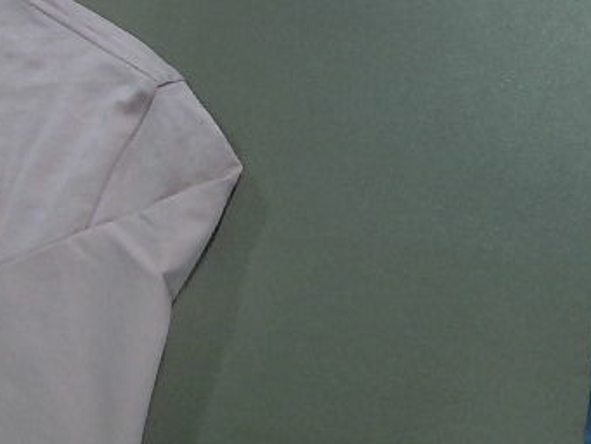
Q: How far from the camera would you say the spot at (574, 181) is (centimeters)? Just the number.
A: 30.9
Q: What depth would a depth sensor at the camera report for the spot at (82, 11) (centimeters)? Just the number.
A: 34.8
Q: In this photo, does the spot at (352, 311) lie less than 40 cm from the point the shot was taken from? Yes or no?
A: Yes.
